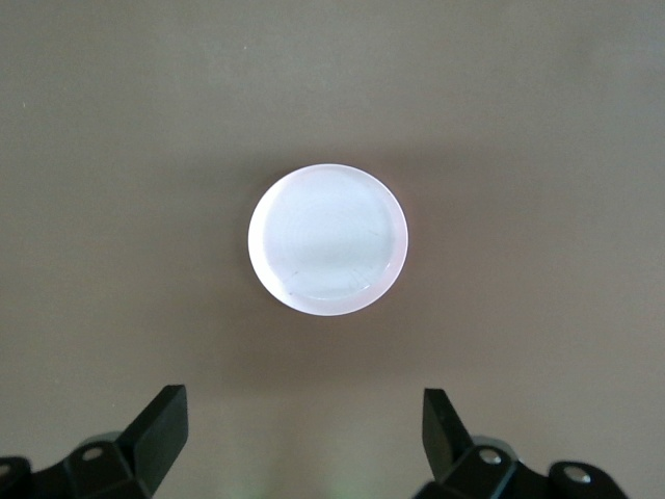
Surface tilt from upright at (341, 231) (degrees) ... 89
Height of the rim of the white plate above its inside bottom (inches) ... 0.6
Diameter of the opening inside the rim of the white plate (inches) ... 6.9
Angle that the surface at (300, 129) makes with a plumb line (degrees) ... 90
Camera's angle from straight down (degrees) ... 19
